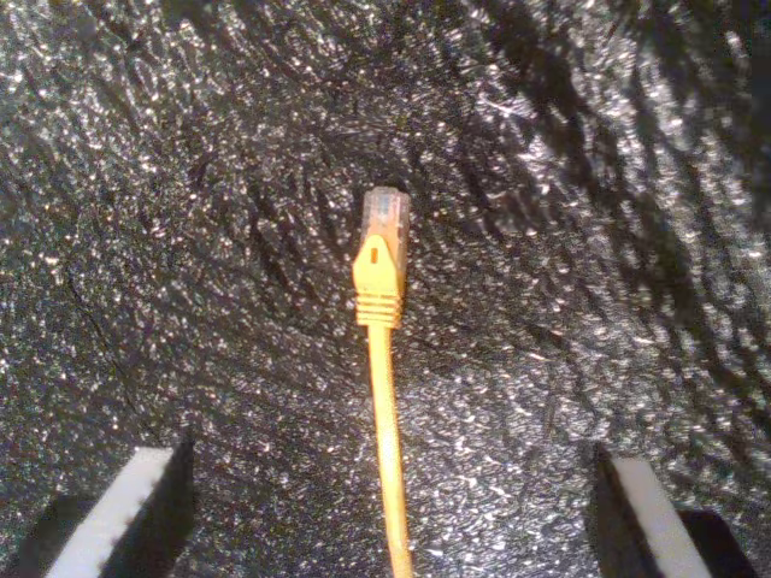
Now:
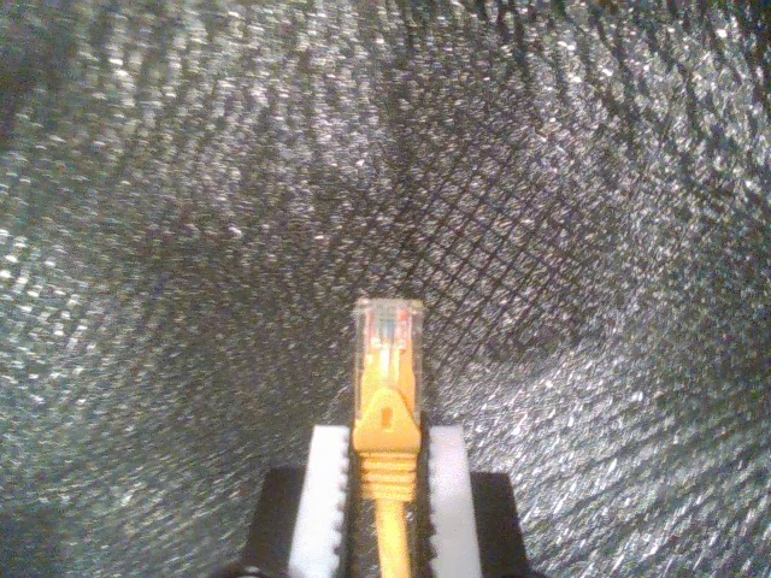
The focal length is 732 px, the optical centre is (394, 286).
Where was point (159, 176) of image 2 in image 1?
out of view
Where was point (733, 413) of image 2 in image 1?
out of view
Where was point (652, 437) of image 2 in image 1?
out of view
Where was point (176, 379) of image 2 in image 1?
out of view
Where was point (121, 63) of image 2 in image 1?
out of view
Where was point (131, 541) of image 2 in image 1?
out of view
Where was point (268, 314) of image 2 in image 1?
out of view
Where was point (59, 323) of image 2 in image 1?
out of view
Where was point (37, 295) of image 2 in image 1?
out of view
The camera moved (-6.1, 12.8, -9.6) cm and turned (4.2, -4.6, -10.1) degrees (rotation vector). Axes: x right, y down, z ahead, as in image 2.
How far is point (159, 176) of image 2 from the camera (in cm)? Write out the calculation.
Same point in image 1: out of view, so can't triangulate
Estimated depth ≈ 34.0 cm
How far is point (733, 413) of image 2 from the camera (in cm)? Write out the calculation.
Same point in image 1: out of view, so can't triangulate
Estimated depth ≈ 32.6 cm
